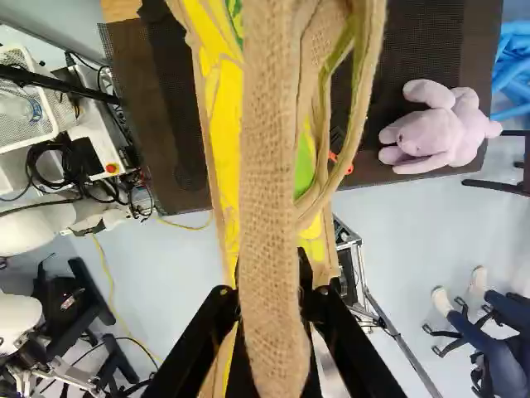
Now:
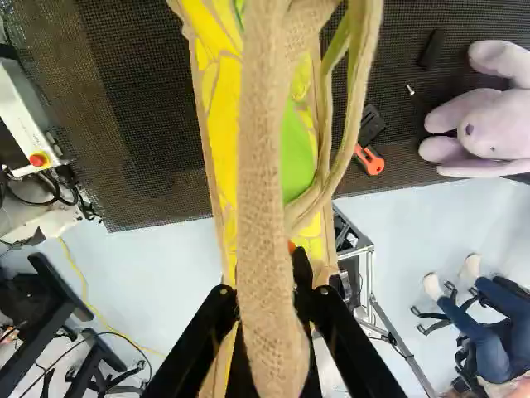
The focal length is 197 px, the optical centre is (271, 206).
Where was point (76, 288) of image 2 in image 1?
[104, 291]
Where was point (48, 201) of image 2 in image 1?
[110, 200]
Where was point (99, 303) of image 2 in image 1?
[122, 307]
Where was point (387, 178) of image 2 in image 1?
[358, 177]
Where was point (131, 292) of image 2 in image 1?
[151, 297]
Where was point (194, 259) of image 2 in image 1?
[209, 265]
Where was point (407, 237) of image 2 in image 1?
[408, 248]
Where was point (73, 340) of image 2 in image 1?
[94, 345]
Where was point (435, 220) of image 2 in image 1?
[433, 232]
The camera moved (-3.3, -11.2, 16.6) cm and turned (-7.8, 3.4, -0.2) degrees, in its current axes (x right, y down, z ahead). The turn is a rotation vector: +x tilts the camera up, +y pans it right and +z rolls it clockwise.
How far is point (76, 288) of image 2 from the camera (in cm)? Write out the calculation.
Match in image 1: (104, 291)
Lens distortion: too large to triangulate
Estimated depth ≈ 129.3 cm
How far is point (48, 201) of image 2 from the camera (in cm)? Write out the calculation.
Match in image 1: (110, 200)
Lens distortion: too large to triangulate
Estimated depth ≈ 54.7 cm
